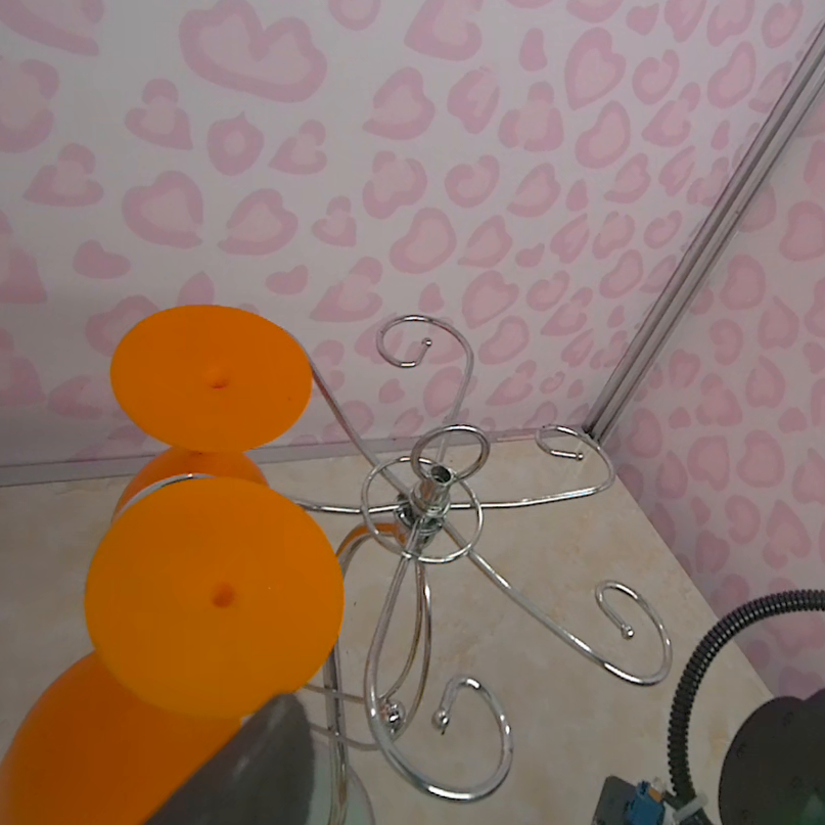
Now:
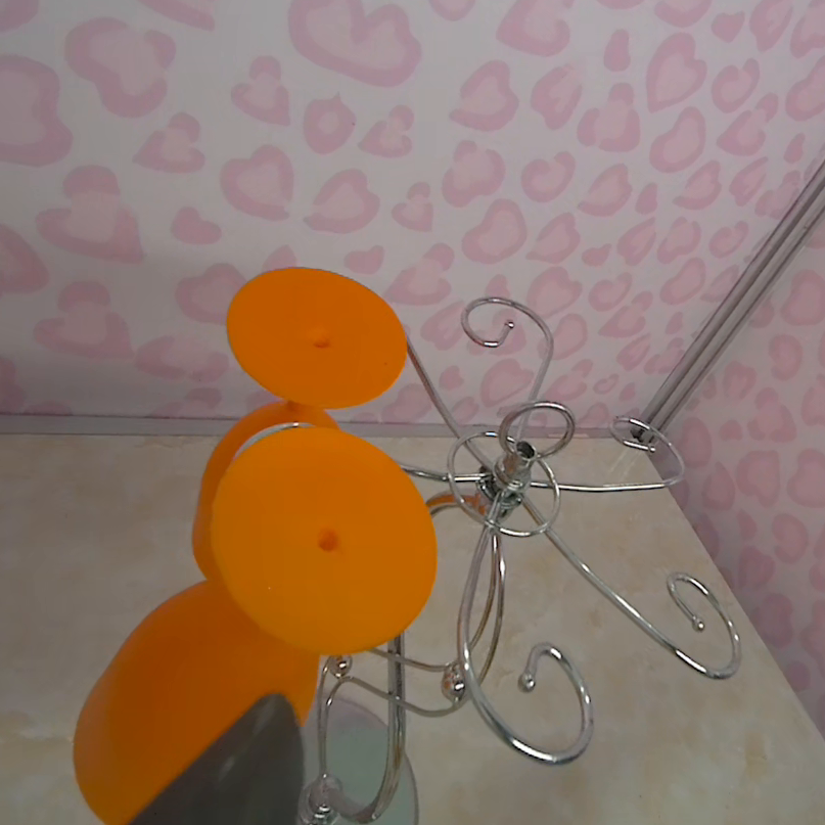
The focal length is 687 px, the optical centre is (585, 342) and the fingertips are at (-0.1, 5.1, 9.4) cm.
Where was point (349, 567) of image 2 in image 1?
[245, 623]
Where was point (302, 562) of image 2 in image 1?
[193, 624]
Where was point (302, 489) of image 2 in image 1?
[192, 544]
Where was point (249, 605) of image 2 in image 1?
[132, 680]
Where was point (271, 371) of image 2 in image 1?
[162, 419]
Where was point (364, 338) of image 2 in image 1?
[265, 375]
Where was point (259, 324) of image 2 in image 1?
[146, 371]
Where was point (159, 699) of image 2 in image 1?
[65, 774]
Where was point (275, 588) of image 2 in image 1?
[163, 656]
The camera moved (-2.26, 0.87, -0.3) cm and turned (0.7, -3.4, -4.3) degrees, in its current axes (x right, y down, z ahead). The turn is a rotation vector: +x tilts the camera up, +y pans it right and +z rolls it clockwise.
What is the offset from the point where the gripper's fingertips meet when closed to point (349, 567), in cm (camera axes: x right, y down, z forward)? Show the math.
Match in image 1: (245, 623)
Lens distortion: small
With the camera's turn undone = (245, 623) rotated by (-0.7, 3.4, 4.3) degrees = (273, 601)
Parallax in x = 273 - 349 = -76 px
Pixels from centre = 273 - 585 = -312 px
Depth = (focal length * move right - pixels from centre * move ahead) / parallax = (687 * (-2.26) - (-312) * (-0.3)) / (-76) = (-1552.62 - 93.6) / (-76) = -1646.22 / (-76) = 21.7 cm
Right of the camera: about -7.4 cm
Down from the camera: about 6.6 cm
From the fingertips = (right, down, depth) - fingertips = (-7.4, 6.6, 21.7) - (-0.1, 5.1, 9.4) = (-7.3, 1.5, 12.3) cm
If I closed now, would that point be between the fingertips? no
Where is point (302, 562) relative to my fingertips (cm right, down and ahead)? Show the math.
Match in image 1: (193, 624)
Lens distortion: small
With the camera's turn undone = (193, 624) rotated by (-0.7, 3.4, 4.3) degrees = (224, 597)
Parallax in x = 224 - 302 = -78 px
Pixels from centre = 224 - 585 = -361 px
Depth = (focal length * move right - pixels from centre * move ahead) / parallax = (687 * (-2.26) - (-361) * (-0.3)) / (-78) = (-1552.62 - 108.3) / (-78) = -1660.92 / (-78) = 21.3 cm
Right of the camera: about -8.8 cm
Down from the camera: about 6.4 cm
From the fingertips = (right, down, depth) - fingertips = (-8.8, 6.4, 21.3) - (-0.1, 5.1, 9.4) = (-8.7, 1.3, 11.9) cm
If I closed now, would that point be between the fingertips? no
